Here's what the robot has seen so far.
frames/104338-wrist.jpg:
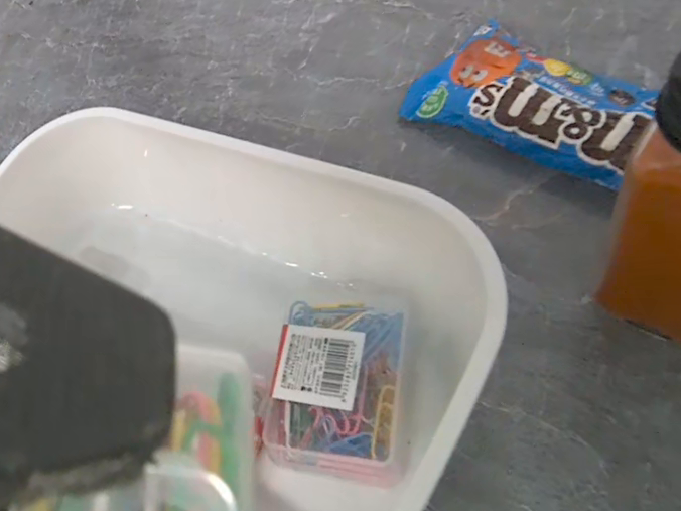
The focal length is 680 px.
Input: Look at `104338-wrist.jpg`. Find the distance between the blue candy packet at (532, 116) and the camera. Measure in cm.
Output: about 35.1 cm
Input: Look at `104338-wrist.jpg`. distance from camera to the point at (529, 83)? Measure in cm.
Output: about 36.0 cm
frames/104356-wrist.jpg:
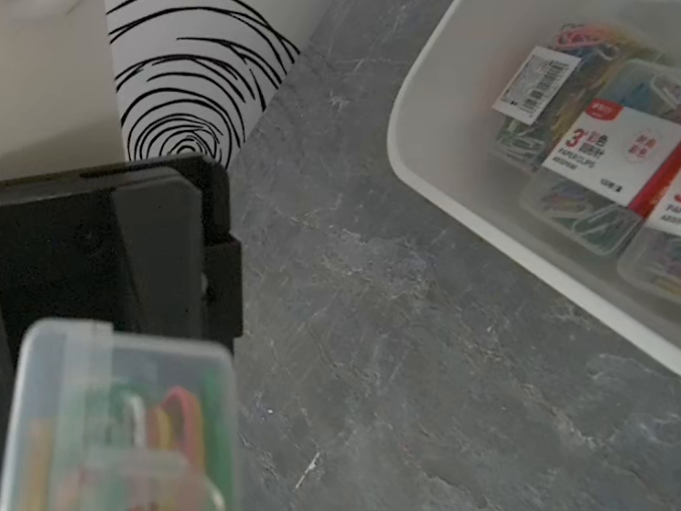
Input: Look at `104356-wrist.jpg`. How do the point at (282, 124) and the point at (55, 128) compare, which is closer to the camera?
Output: the point at (55, 128)
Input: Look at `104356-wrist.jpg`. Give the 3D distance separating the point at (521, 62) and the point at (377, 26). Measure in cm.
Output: about 19.1 cm
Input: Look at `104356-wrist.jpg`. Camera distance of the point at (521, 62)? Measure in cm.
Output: about 39.7 cm
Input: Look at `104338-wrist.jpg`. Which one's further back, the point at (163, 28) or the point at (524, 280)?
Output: the point at (163, 28)
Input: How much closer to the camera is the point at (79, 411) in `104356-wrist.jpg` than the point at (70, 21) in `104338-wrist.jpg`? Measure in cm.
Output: 42.9 cm
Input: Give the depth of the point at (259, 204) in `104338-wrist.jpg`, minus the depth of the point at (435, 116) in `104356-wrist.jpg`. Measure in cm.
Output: -6.6 cm
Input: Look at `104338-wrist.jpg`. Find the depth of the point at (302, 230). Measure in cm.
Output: about 31.5 cm
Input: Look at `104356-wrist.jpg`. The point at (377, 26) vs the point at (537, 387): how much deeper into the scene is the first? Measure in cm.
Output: about 21.8 cm
